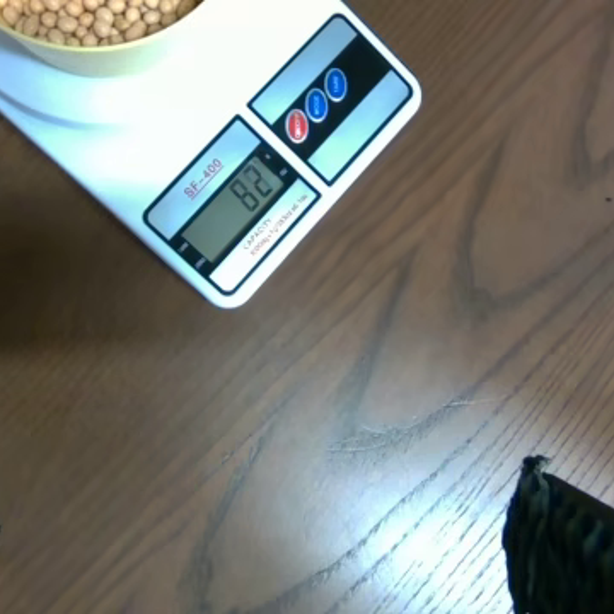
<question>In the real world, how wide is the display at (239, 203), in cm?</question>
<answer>about 2.0 centimetres</answer>
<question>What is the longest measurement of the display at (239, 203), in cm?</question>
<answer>about 5.1 centimetres</answer>
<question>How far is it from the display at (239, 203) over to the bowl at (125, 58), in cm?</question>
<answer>about 8.0 centimetres</answer>
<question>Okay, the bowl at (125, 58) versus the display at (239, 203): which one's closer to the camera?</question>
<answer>the bowl</answer>
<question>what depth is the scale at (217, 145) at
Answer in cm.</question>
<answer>about 26.0 centimetres</answer>
